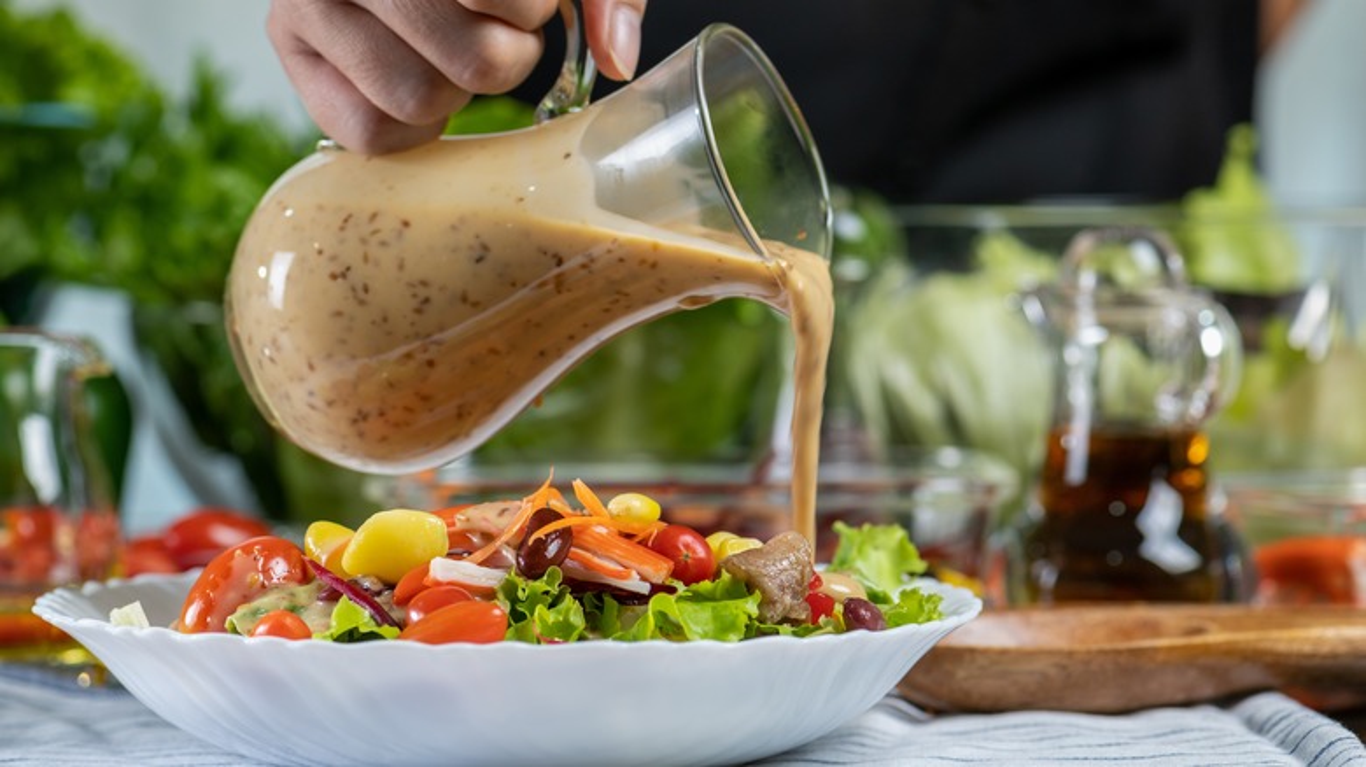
Checking: how far is the red onion slice near [354, 594] from my camera right now?
The z-distance from the camera to the red onion slice near [354, 594] is 66.2cm.
Checking: how far is the point at [683, 225] from my camera right now?
The z-distance from the camera to the point at [683, 225] is 70.4cm.
Checking: how far is the glass pitcher near [519, 256] from my camera right now?
The z-distance from the camera to the glass pitcher near [519, 256] is 71.5cm.
